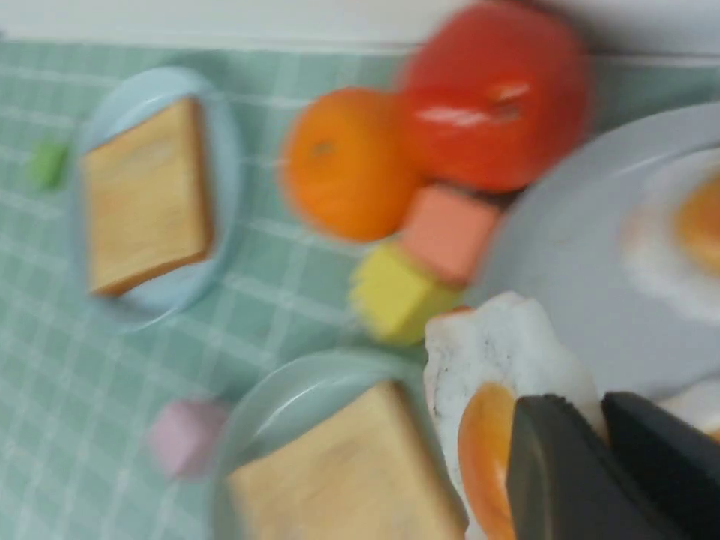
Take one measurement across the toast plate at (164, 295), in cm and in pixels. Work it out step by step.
True size ≈ 18.8 cm
Edges: (154, 68), (154, 321)
Apparent size = 321 − 68 = 253 px
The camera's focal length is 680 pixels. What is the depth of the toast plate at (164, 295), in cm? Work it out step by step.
Depth = focal length × true size / apparent size = 680 × 18.8 / 253 = 50.5 cm
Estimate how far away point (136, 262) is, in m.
0.478
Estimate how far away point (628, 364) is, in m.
0.279
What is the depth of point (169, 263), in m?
0.460
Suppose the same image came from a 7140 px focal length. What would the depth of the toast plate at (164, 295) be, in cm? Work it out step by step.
Depth = focal length × true size / apparent size = 7140 × 18.8 / 253 = 530.6 cm
